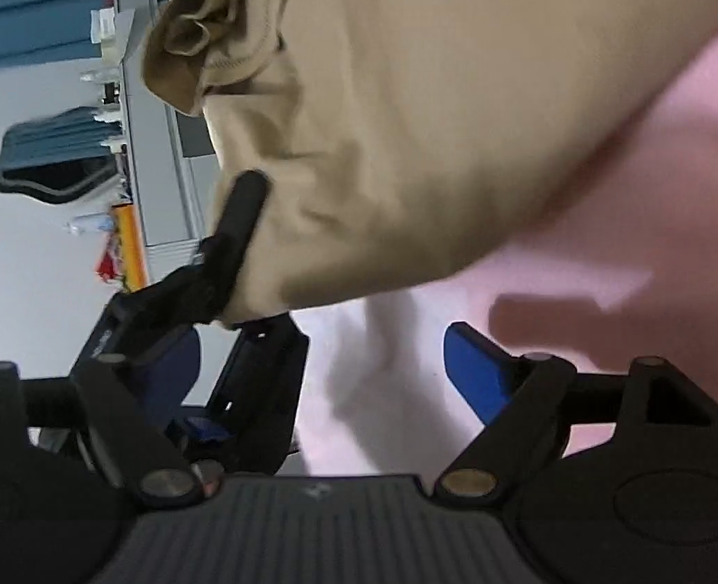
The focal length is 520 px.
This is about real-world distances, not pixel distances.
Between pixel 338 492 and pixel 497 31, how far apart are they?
12.5cm

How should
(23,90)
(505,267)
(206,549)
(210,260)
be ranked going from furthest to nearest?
1. (23,90)
2. (210,260)
3. (505,267)
4. (206,549)

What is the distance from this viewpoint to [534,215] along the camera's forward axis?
0.454 feet

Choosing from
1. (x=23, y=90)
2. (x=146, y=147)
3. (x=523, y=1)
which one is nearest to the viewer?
(x=523, y=1)

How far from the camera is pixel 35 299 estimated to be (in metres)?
1.530

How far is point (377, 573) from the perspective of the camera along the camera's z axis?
1.93 inches

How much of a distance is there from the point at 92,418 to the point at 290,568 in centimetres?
4.1

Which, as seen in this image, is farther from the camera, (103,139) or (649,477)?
(103,139)

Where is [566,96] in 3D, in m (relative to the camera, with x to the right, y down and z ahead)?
(0.052, -0.046, 0.113)

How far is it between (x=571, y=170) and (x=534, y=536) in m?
0.097

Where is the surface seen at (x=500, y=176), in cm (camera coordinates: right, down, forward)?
(4.1, -3.2, 14.0)

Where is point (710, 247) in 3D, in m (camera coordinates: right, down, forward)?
(0.075, -0.006, 0.091)

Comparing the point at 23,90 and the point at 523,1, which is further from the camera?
the point at 23,90

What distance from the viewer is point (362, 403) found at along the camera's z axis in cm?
30.9

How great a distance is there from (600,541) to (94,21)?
86.13 inches

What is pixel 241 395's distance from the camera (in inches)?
9.67

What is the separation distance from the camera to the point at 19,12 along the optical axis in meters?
1.527

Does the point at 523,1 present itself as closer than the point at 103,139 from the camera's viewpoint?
Yes

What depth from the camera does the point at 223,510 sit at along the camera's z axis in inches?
2.20

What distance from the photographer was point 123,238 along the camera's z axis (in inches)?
52.69

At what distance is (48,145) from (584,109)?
2103 millimetres

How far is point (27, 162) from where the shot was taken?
163.4 centimetres

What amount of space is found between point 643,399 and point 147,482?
0.074m
